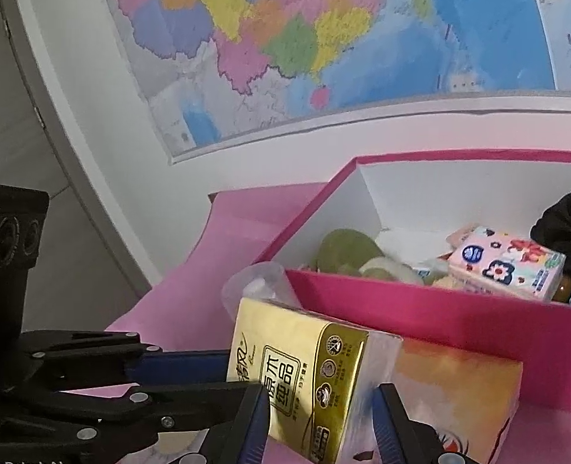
which one is more distant pixel column 442, row 218 or pixel column 532, row 131
Reply in plain English.
Of pixel column 442, row 218 and pixel column 532, row 131, the one sitting further away is pixel column 442, row 218.
Say which is nearer to the lens: pixel column 197, row 229 or pixel column 162, row 65. Reply in plain English.
Checking pixel column 197, row 229 against pixel column 162, row 65, the one with less depth is pixel column 162, row 65.
Tell me how far into the scene pixel column 377, row 33 sits, measured from the camera. (in meters) Reply in plain English.
Pixel column 377, row 33 sits 0.329 m from the camera.
I'd like the distance from the camera to pixel column 213, row 209. (in meters) Reply in plain English.
Pixel column 213, row 209 lies at roughly 0.677 m from the camera.
From this vantage point, how far off is pixel column 267, row 64? (in meters) Reply in plain English.
Relative to the camera, pixel column 267, row 64 sits at a depth of 0.460 m.
Between pixel column 267, row 64 and pixel column 197, row 229, how far is it? (in meters) Reply in plain English.
Pixel column 197, row 229 and pixel column 267, row 64 are 0.561 m apart.
Kindly provide the distance between pixel column 532, row 131 and pixel column 442, row 218. (in meters) Reply in plain English.
The actual distance between pixel column 532, row 131 and pixel column 442, row 218 is close to 0.131 m.
